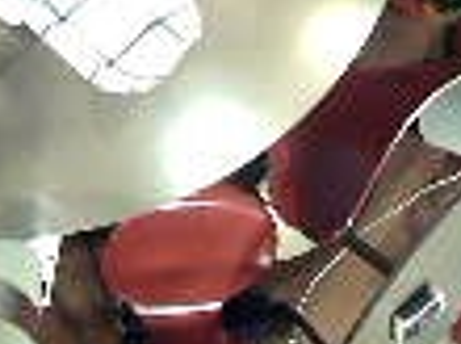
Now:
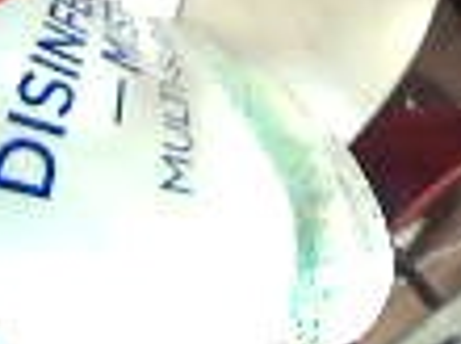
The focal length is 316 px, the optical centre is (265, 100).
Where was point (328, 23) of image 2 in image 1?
out of view
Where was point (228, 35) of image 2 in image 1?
out of view
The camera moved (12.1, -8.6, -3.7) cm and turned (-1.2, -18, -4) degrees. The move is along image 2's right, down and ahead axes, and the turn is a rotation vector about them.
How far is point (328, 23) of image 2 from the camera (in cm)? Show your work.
Match in image 1: out of view, so can't triangulate
Depth ≈ 33.5 cm
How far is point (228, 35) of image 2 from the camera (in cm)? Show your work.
Match in image 1: out of view, so can't triangulate
Depth ≈ 32.0 cm
